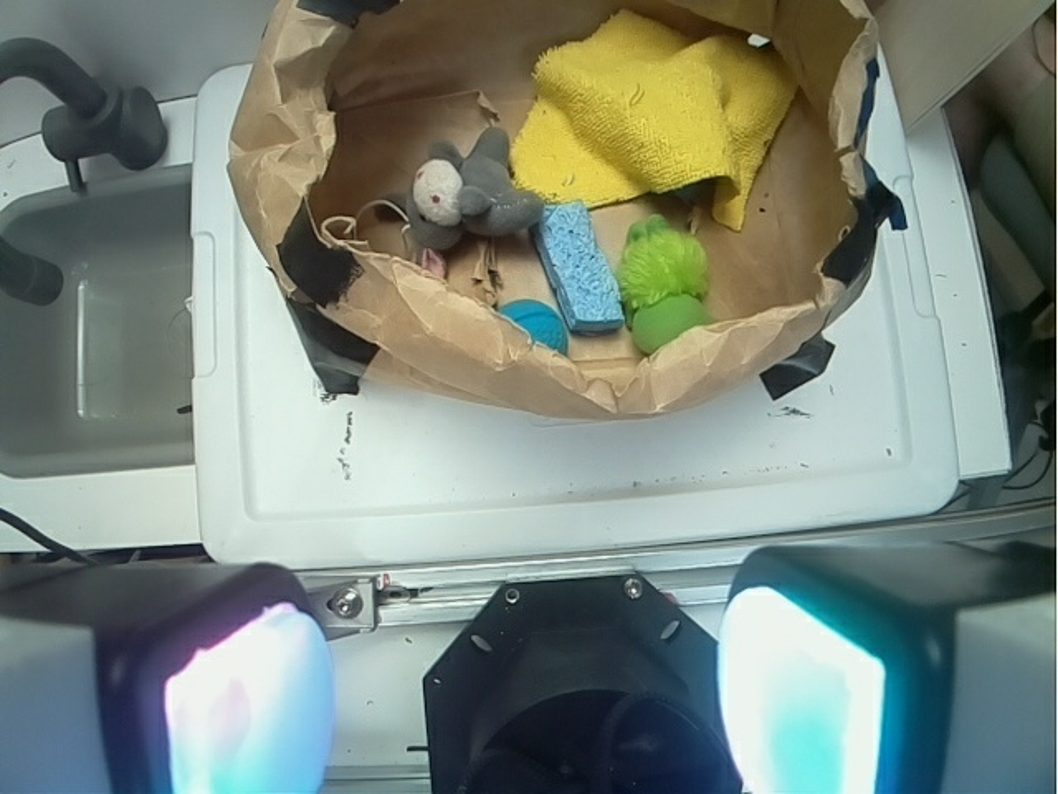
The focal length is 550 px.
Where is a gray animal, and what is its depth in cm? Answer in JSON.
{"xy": [460, 194], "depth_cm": 25.0}
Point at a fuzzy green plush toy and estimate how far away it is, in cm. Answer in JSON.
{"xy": [663, 273], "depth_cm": 25.5}
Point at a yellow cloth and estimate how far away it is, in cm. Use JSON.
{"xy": [645, 108], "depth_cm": 25.8}
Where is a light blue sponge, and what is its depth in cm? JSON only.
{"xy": [579, 272], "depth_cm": 26.8}
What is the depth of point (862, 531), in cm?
27.5
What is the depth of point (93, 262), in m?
0.37
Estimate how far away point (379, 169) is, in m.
0.30
